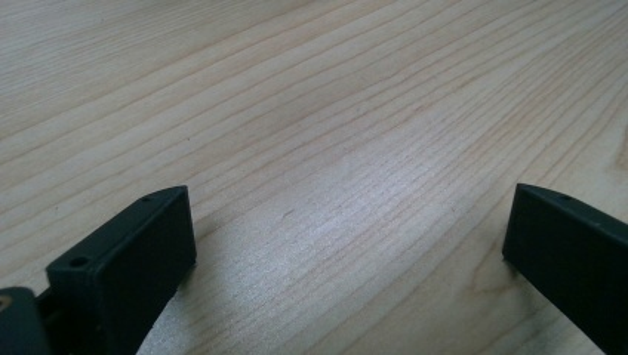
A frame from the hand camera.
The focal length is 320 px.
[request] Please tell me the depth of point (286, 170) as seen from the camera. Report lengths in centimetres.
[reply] 13.1cm
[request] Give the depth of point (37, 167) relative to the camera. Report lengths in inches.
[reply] 5.1in
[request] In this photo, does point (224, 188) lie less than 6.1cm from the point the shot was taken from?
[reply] Nope
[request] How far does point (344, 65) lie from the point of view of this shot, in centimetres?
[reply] 15.6cm
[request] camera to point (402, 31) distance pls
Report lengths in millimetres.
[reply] 167mm
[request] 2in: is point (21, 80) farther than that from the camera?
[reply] Yep
